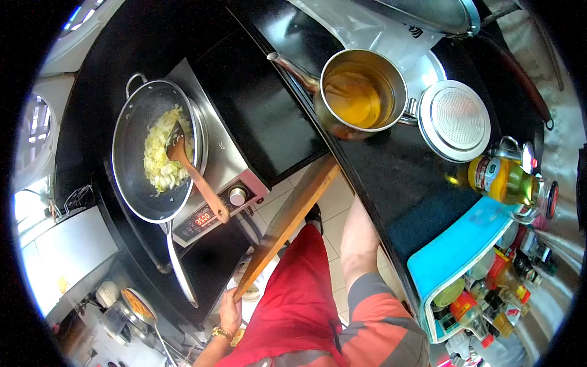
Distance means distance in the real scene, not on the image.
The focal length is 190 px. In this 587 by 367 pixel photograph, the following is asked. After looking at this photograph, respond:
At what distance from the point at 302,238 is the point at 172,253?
2.137ft

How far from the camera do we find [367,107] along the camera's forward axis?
0.932 feet

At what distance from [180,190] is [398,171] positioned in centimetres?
49.3

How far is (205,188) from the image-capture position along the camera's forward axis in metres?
0.288

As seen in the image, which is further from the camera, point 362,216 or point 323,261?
point 323,261

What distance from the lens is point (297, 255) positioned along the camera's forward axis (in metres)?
0.782

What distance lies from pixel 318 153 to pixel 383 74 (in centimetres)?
28.5

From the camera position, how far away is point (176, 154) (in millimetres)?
315

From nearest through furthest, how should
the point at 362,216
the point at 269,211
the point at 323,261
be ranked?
the point at 362,216 < the point at 323,261 < the point at 269,211

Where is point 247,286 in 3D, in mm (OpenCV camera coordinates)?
(-159, 274, 466)

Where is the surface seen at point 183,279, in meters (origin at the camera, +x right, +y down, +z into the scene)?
(-0.265, 0.198, 0.316)

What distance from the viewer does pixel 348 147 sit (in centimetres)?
32.7

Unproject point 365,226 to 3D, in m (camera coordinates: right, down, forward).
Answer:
(0.134, 0.079, 0.389)

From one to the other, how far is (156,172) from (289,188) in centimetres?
89.9

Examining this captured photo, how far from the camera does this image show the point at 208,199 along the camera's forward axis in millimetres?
287

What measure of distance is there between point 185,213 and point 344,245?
16.24 inches

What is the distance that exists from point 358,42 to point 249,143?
1.350ft

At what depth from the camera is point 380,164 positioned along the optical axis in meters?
0.326

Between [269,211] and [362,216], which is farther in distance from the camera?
[269,211]

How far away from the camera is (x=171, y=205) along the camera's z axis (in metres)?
0.379

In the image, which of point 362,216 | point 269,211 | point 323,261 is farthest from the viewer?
point 269,211

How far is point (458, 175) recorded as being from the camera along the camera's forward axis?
1.061 feet
